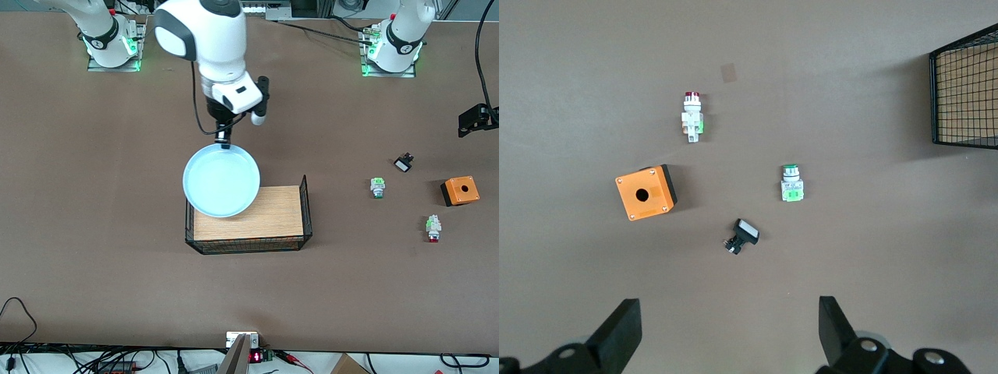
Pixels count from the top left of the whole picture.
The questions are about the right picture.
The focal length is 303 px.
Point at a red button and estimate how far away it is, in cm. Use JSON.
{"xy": [692, 117], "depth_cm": 50.3}
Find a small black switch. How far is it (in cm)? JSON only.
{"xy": [742, 235], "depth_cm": 54.9}
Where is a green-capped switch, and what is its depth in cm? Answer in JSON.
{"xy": [790, 184], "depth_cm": 53.4}
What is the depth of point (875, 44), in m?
0.508
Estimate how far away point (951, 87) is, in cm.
51.6
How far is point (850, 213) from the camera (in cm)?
57.1
